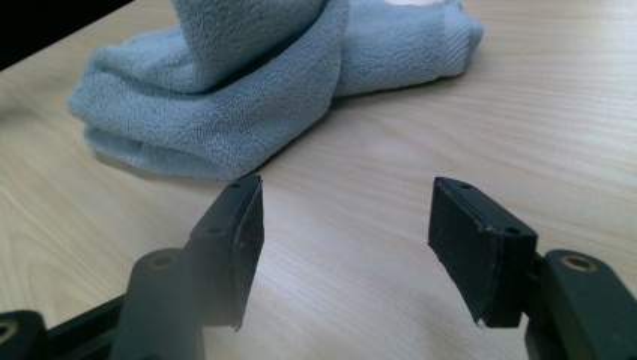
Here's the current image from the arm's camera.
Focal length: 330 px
> Estimate the camera's range to the surface at (358, 254). Measure in centimeters. Don't use digits.
Fifteen centimetres
> I'd like the distance from the camera to the surface at (481, 345). Measure in centimeters. Don't use digits.
Twelve centimetres
> What's the depth to the surface at (564, 18), in centimeters? Don't use digits.
Twenty-five centimetres
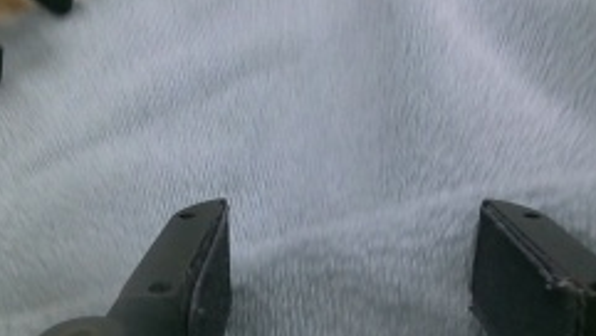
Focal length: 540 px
> Estimate the camera's range to the surface at (451, 280). Measure in centimeters. Don't use digits.
Eleven centimetres
> I'd like the distance from the camera to the surface at (344, 191). Measure in centimeters. Don't use digits.
Fourteen centimetres
> What's the depth to the surface at (382, 273), in centimeters? Don't use digits.
Eleven centimetres
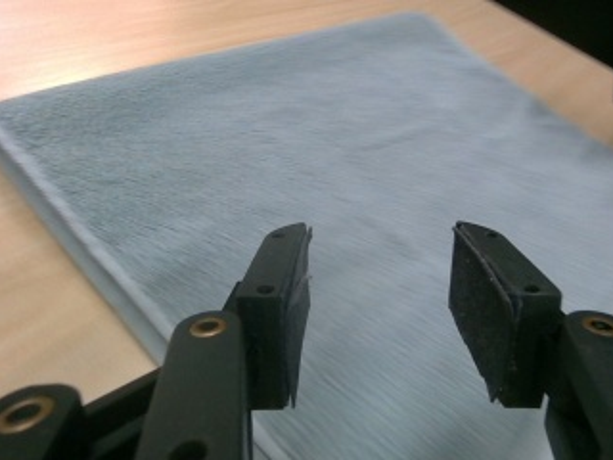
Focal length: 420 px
> Estimate the camera's range to the surface at (219, 292). Measure in centimeters. Don't use digits.
Eighteen centimetres
> I'd like the distance from the camera to the surface at (309, 194). Measure in centimeters. Don't use digits.
Twenty-three centimetres
> What's the depth to the surface at (240, 234), in centimeters? Don't use digits.
Twenty centimetres
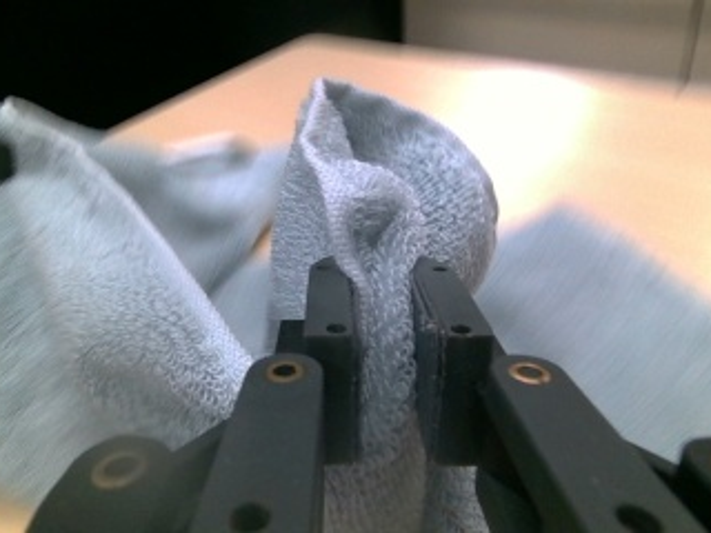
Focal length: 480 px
> Estimate the camera's range to the surface at (372, 443). Measure in centimeters. Don't use digits.
Nine centimetres
> I'd like the distance from the camera to the surface at (694, 41). Measure in centimeters. Don't use digits.
One hundred twenty-one centimetres
> What's the depth to the surface at (354, 480), in centimeters? Don't use digits.
Nine centimetres
